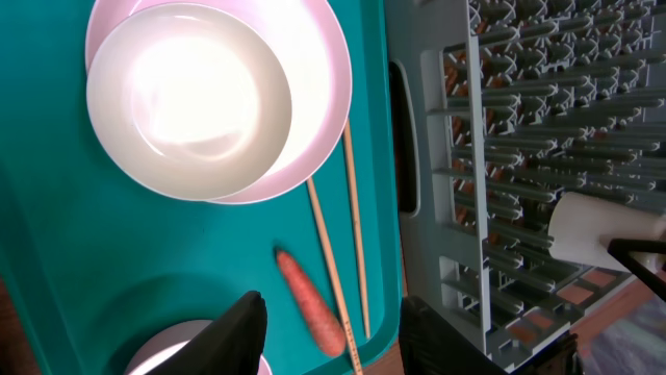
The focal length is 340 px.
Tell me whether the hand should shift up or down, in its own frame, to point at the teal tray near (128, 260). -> Go down.
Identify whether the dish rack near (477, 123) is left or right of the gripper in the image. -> Hmm, right.
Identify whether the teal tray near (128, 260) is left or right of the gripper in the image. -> Hmm, left.
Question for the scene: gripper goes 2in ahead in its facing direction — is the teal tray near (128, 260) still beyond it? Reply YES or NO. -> YES
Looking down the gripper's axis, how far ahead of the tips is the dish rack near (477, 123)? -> 17.9cm along the approach axis.
